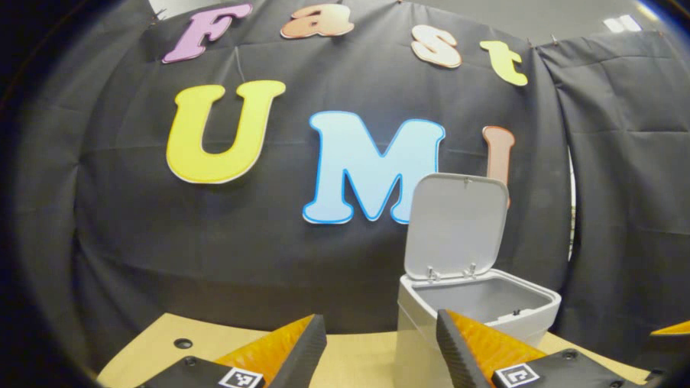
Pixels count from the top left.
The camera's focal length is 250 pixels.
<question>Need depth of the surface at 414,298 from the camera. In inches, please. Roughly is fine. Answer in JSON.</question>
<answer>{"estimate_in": 12}</answer>
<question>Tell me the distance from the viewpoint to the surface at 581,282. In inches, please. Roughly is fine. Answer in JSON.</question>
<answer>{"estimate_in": 20}</answer>
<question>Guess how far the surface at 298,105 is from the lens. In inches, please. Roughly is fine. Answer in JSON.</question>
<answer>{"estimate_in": 24}</answer>
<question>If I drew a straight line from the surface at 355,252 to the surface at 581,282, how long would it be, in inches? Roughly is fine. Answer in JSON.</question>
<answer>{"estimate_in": 32}</answer>
